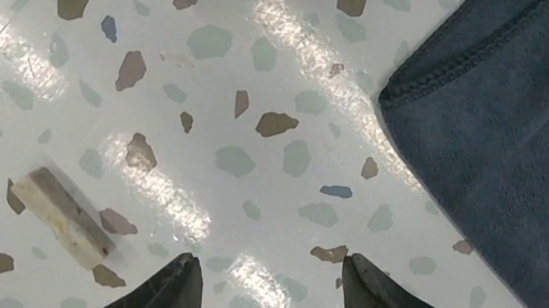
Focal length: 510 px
Seen from the wrist camera, the blue-grey cloth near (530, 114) is offset from the fingertips by 121 millimeters to the right.
To be level with the blue-grey cloth, the gripper must still advance 100 millimeters.
